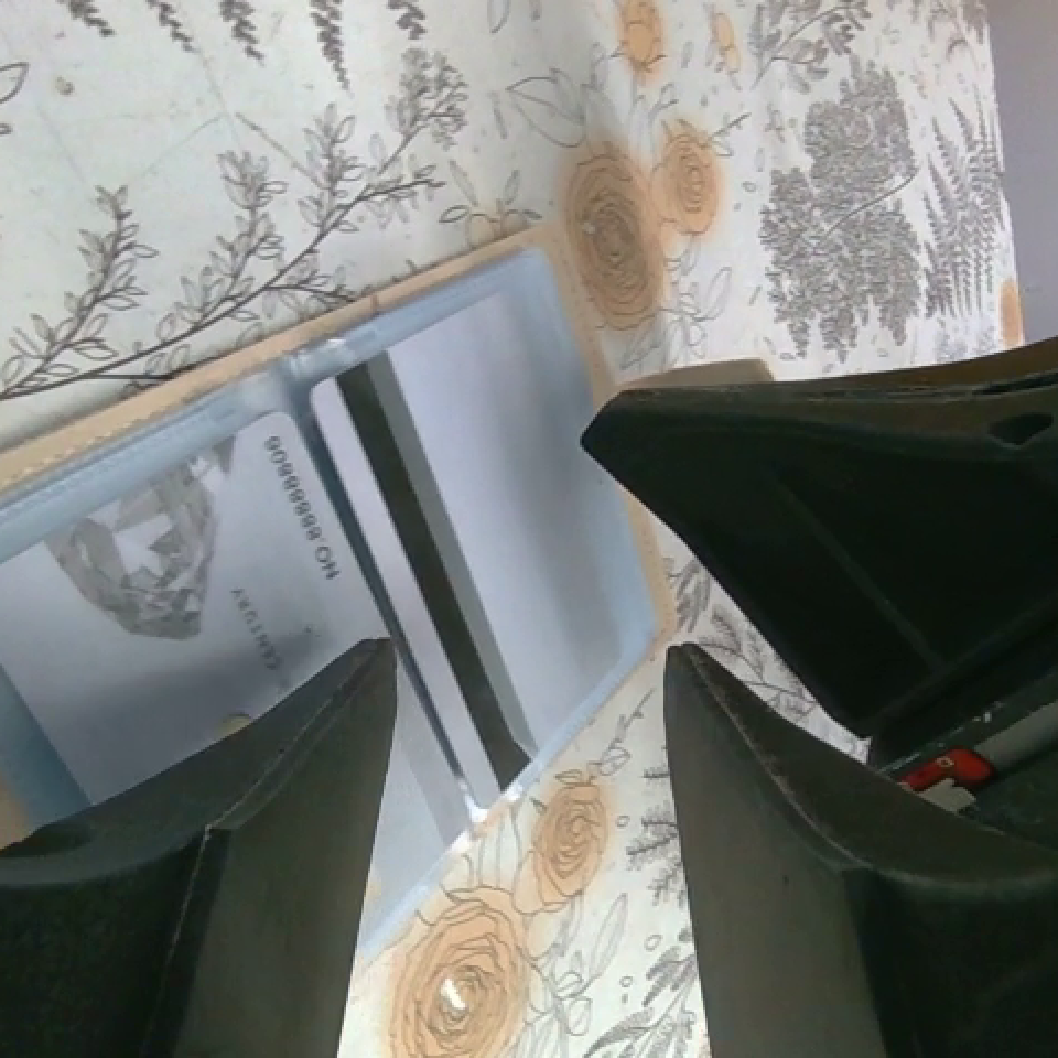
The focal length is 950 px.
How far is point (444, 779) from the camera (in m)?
0.181
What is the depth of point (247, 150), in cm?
15.2
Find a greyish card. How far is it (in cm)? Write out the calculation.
Location: (173, 611)
Opposite edges: (24, 699), (335, 523)
Span in the image = sqrt((335 - 24)^2 + (699 - 523)^2) = 357 px
True span ≈ 5.3 cm
Depth = focal length * true span / span in the image = 950 * 5.3 / 357 = 14.1 cm
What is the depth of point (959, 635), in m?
0.167
